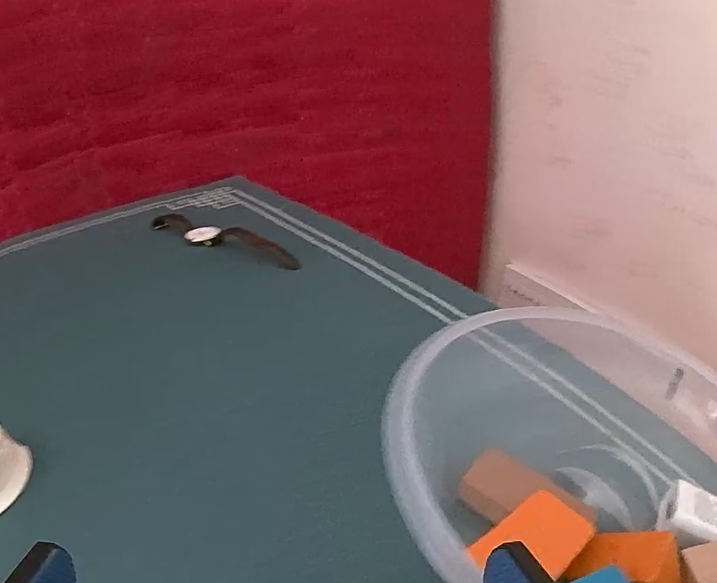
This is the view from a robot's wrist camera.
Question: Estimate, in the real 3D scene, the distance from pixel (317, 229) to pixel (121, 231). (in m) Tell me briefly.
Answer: 0.20 meters

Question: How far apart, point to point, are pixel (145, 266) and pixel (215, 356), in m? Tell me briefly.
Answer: Straight line: 0.16 meters.

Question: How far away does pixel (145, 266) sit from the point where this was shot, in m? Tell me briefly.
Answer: Depth: 0.40 meters.

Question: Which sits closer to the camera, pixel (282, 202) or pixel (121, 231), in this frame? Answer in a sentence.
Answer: The nearer one is pixel (121, 231).

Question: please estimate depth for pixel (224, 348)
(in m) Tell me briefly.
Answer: 0.30 meters or so.

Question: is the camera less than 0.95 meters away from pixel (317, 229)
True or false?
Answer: true

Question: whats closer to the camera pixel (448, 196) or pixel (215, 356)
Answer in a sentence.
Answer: Pretty sure it's pixel (215, 356).

